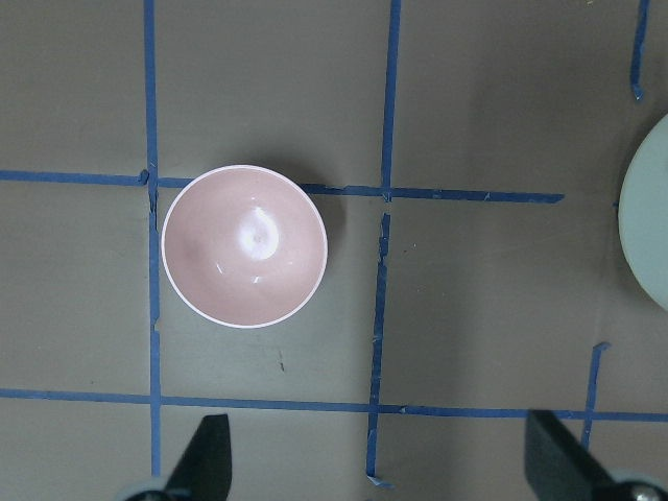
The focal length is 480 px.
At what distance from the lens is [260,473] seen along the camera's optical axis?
0.546 m

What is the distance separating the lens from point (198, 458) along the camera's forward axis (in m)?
0.120

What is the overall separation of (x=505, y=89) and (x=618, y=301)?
0.256m

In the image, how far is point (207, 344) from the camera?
20.57 inches

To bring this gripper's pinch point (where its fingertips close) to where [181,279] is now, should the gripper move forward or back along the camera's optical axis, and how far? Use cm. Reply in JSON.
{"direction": "forward", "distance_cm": 29.2}

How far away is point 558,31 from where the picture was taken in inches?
18.76

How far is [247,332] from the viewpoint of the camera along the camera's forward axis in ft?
1.708

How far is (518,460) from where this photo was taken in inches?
21.47

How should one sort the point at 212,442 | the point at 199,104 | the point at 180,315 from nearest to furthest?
1. the point at 212,442
2. the point at 199,104
3. the point at 180,315

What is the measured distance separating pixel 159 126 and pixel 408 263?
0.291m

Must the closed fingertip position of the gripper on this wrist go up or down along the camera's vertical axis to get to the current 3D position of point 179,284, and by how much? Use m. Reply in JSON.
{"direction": "up", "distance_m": 0.026}

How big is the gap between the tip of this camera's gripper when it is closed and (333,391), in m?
0.384

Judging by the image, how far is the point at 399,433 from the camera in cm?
53.9

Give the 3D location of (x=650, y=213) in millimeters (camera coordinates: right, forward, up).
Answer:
(314, 484, 36)

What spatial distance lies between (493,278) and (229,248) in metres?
0.279

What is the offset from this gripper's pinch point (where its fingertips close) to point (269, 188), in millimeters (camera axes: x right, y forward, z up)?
(-78, 302, 117)

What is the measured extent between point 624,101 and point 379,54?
25.3 cm

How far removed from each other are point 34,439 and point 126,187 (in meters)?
0.307

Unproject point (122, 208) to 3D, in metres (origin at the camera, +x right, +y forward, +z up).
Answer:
(-0.224, 0.500, 0.043)

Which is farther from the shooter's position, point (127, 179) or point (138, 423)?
point (138, 423)

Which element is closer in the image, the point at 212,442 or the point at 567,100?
the point at 212,442

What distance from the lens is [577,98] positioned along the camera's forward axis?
19.14 inches

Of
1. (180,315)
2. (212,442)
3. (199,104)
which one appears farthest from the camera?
(180,315)

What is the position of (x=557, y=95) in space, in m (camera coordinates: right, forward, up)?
(0.221, 0.485, 0.155)

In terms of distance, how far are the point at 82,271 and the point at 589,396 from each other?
1.857ft

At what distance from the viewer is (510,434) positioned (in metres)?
0.541
